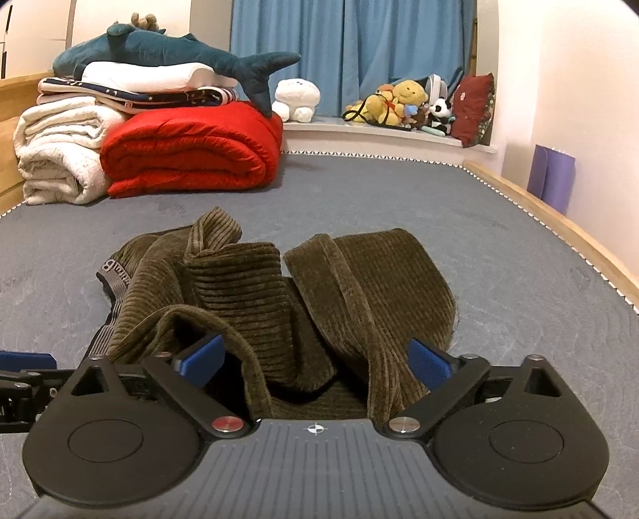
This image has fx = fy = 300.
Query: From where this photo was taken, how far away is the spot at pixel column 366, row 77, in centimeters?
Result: The spot at pixel column 366, row 77 sits about 163.1 cm away.
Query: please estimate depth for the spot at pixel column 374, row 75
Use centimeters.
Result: It's roughly 161.7 cm from the lens.
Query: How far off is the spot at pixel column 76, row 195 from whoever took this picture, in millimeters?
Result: Depth: 759 mm.
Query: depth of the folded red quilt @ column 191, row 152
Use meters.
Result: Depth: 0.747 m.
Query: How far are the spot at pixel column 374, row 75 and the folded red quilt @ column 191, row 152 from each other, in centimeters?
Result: Roughly 144.8 cm.
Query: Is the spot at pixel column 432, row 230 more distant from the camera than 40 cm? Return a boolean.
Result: true
